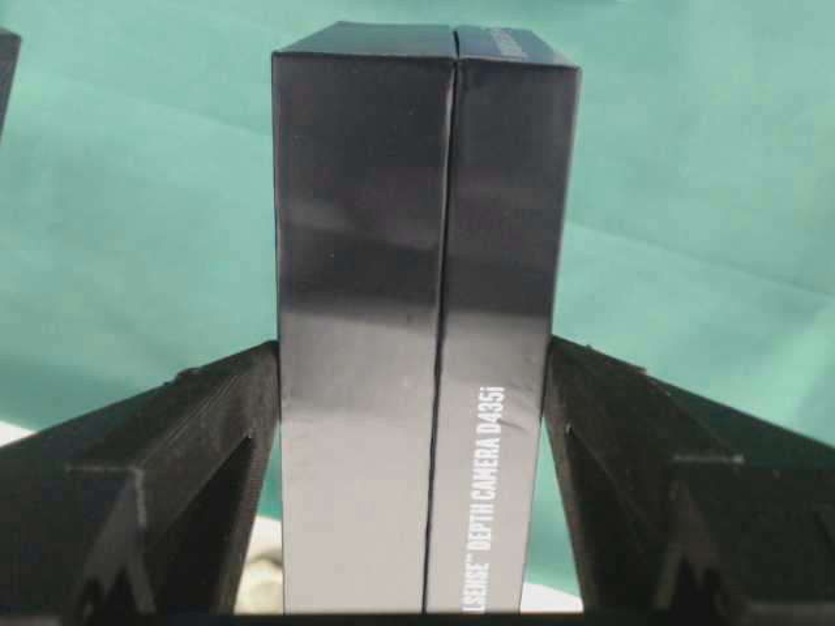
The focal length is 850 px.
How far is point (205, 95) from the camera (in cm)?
50.2
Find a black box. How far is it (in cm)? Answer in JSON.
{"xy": [363, 91], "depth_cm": 13.5}
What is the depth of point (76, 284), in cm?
54.1
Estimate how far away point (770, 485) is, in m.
0.086
